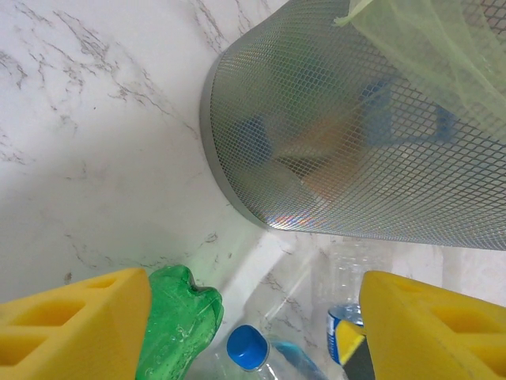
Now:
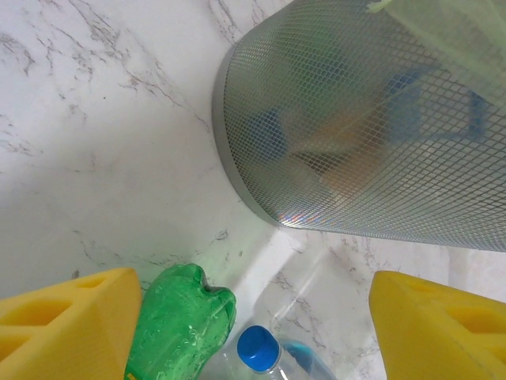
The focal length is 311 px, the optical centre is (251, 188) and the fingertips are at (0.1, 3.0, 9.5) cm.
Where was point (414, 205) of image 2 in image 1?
[393, 207]
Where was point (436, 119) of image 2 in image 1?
[405, 125]
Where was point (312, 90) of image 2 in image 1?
[292, 98]
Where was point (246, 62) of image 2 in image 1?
[230, 72]
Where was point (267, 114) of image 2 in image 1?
[250, 121]
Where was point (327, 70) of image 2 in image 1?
[304, 80]
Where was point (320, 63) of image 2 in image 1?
[297, 73]
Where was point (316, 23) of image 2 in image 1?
[292, 35]
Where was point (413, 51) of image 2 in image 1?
[377, 62]
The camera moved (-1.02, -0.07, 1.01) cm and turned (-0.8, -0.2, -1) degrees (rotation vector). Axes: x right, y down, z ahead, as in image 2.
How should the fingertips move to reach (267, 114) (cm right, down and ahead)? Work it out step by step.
Same point in image 1: (250, 121)
Lens distortion: small
Without the rotation = (250, 121) rotated by (0.8, 0.2, 1) degrees = (252, 116)
Disparity in x = 252 - 267 = -15 px
Pixels from centre = 252 - 251 = 1 px
Depth = (focal length * move right - pixels from centre * move ahead) / disparity = (311 * (-1.02) - 1 * 1.01) / (-15) = (-317.22 - 1.01) / (-15) = -318.23 / (-15) = 21.2 cm
Right of the camera = (x - centre x) * depth / focal length = (267 - 251) * 21.2 / 311 = 1.1 cm
Down from the camera = (y - centre y) * depth / focal length = (114 - 188) * 21.2 / 311 = -5.0 cm
From the fingertips = (right, down, depth) - fingertips = (1.1, -5.0, 21.2) - (0.1, 3.0, 9.5) = (1.0, -8.0, 11.7) cm
If I closed now, would that point be between the fingertips? no
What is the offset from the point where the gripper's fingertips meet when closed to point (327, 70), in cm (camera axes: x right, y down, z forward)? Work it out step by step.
Same point in image 1: (304, 80)
Lens distortion: small
Without the rotation = (304, 80) rotated by (0.8, 0.2, 1) degrees = (307, 76)
Disparity in x = 307 - 327 = -20 px
Pixels from centre = 307 - 251 = 56 px
Depth = (focal length * move right - pixels from centre * move ahead) / disparity = (311 * (-1.02) - 56 * 1.01) / (-20) = (-317.22 - 56.56) / (-20) = -373.78 / (-20) = 18.7 cm
Right of the camera = (x - centre x) * depth / focal length = (327 - 251) * 18.7 / 311 = 4.6 cm
Down from the camera = (y - centre y) * depth / focal length = (70 - 188) * 18.7 / 311 = -7.1 cm
From the fingertips = (right, down, depth) - fingertips = (4.6, -7.1, 18.7) - (0.1, 3.0, 9.5) = (4.5, -10.1, 9.2) cm
If I closed now, would that point be between the fingertips? no
